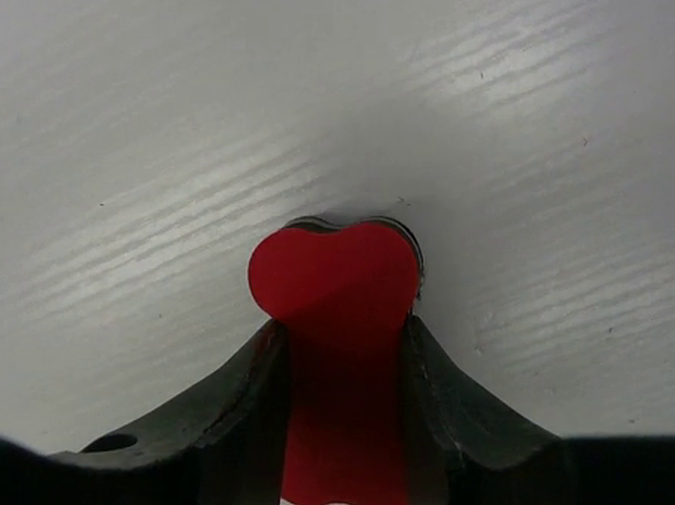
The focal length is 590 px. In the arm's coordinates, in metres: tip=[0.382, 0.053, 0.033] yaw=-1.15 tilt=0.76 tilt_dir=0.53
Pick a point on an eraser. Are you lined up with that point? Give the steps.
Eraser: pixel (337, 298)
Spot straight below the gripper: (347, 332)
Error right in the image ≈ 0.000 m
Error up in the image ≈ 0.012 m
Image right, in the arm's axes = (cos(yaw), sin(yaw)) = (cos(-1.15), sin(-1.15)) = (0.408, -0.913)
Image up, in the arm's axes = (-sin(yaw), cos(yaw)) = (0.913, 0.408)
Move = error right × image right + error up × image up = 0.000 × (0.408, -0.913) + 0.012 × (0.913, 0.408) = (0.011, 0.005) m
Target = tip + move = (0.382, 0.053) + (0.011, 0.005) = (0.393, 0.058) m
Distance to move = √(0.011² + 0.005²) = 0.012 m
Lined up (within 0.02 m)? 0.012 < 0.02, so yes
